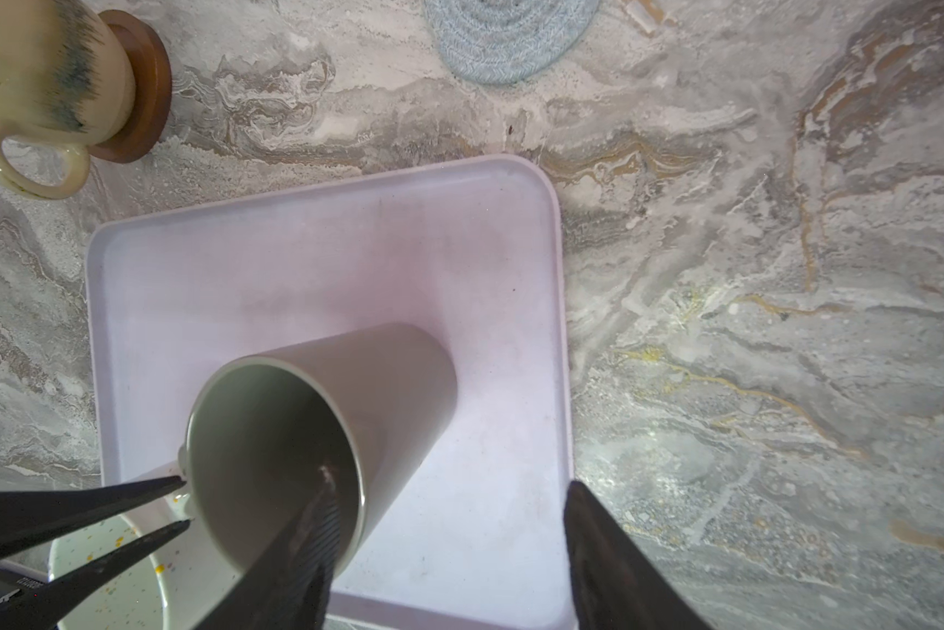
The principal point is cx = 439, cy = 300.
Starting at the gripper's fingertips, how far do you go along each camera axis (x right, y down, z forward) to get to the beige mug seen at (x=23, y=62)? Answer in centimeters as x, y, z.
-25.2, -17.9, 12.4
